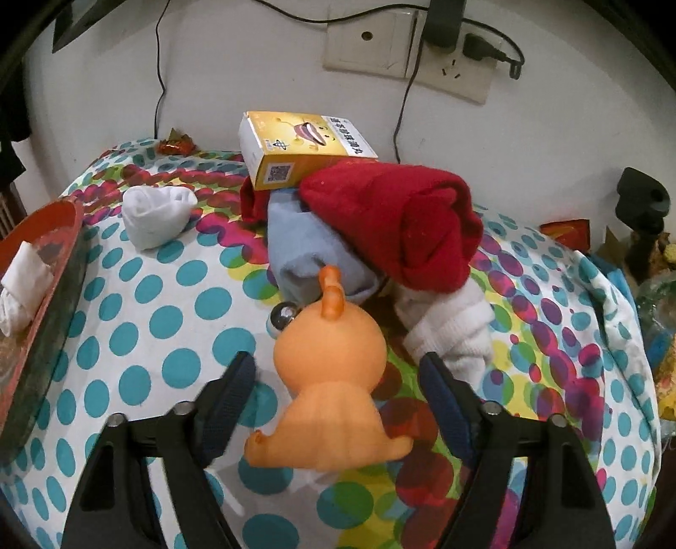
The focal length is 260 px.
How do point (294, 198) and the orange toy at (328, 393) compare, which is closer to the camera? the orange toy at (328, 393)
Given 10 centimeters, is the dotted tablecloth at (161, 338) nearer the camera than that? no
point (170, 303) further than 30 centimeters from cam no
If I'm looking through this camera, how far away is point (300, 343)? about 8.6 centimeters
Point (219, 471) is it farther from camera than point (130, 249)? no
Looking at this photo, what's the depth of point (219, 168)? about 26.2 centimeters
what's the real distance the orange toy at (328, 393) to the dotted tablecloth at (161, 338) about 11.2 centimeters
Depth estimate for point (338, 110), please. about 23.5 centimeters
